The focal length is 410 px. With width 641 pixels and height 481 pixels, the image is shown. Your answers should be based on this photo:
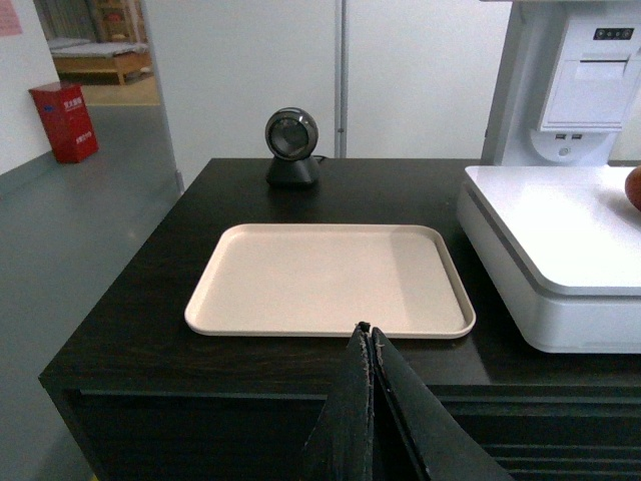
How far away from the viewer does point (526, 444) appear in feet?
1.234

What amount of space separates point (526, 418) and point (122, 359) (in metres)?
0.380

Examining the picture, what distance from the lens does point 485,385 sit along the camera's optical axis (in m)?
0.356

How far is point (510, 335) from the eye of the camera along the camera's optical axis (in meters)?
0.404

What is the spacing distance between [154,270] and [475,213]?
41.4 centimetres

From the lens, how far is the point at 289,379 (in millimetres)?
366

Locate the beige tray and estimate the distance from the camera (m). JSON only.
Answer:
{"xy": [331, 276], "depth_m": 0.496}

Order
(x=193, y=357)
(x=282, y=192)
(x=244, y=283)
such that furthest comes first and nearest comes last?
(x=282, y=192) > (x=244, y=283) > (x=193, y=357)

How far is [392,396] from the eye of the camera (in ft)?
0.247

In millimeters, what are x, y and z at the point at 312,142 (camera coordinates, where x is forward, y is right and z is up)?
(705, -31, 187)

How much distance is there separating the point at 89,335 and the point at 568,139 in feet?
2.267

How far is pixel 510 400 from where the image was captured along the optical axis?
1.176ft

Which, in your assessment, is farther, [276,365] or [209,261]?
[209,261]

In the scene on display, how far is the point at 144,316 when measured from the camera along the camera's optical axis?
43.9cm

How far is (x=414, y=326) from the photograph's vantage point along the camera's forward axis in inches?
16.38

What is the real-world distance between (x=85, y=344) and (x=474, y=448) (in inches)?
17.24

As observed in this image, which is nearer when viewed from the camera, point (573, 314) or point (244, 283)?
point (573, 314)

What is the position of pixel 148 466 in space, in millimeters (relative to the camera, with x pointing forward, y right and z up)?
(421, -191, -229)
